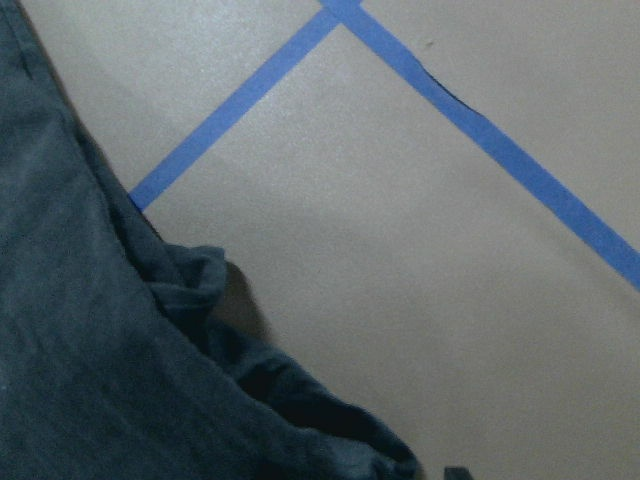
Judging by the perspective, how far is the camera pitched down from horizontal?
78°.
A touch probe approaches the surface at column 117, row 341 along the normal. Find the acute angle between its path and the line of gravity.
8°.
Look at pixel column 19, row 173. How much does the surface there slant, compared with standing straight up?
71°.
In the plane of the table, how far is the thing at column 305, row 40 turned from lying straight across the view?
44°.
